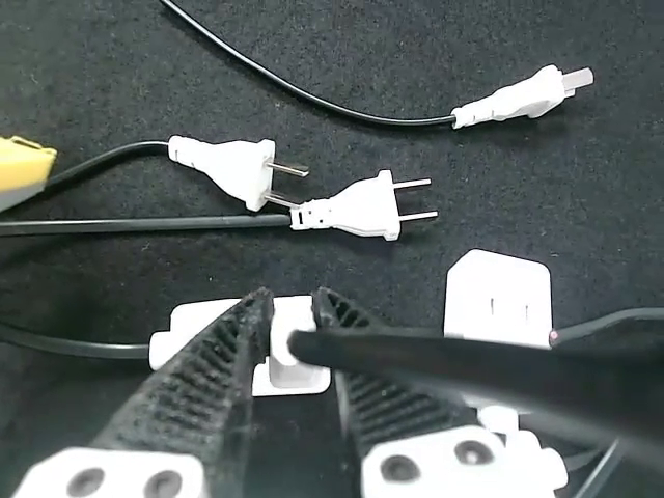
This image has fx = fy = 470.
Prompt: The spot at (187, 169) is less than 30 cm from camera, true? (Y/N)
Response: Y

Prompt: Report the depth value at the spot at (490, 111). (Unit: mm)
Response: ~183 mm

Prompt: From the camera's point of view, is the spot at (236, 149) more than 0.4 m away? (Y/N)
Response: N

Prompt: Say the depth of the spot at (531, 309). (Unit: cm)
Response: ~15.2 cm

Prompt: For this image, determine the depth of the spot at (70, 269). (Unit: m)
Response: ~0.164 m

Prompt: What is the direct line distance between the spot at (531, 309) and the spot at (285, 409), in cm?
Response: ~8.7 cm

